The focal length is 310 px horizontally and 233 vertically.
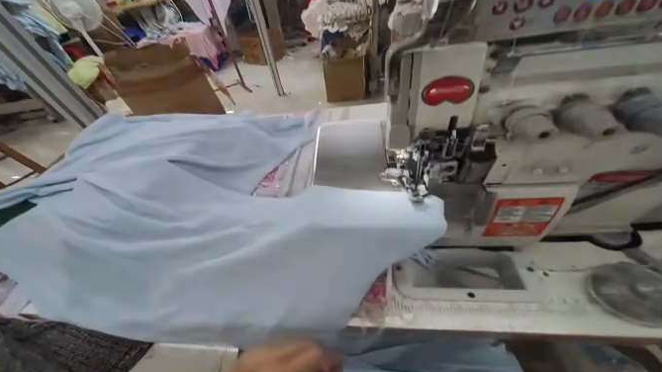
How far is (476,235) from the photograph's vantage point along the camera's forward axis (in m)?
0.322

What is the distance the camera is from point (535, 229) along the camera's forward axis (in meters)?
0.311

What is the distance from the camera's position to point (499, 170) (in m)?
0.267

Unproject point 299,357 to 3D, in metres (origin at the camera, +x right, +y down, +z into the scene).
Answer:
(-0.024, 0.171, 0.216)

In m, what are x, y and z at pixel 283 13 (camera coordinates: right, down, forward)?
(-0.599, -2.699, 3.921)

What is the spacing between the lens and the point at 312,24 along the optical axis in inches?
96.40

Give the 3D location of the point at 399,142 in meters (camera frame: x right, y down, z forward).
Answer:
(0.051, -0.043, 0.254)

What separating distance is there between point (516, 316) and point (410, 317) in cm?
9.2

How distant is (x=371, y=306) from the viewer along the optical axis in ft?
0.952

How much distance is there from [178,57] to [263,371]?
6.785ft

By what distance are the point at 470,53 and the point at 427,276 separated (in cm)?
27.9

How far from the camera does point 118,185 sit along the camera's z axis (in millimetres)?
397

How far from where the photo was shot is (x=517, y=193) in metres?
0.281

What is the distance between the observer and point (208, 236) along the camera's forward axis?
1.149ft

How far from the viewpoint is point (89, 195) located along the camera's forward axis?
388 millimetres

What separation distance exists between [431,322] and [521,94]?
0.260 m

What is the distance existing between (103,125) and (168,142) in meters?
0.200
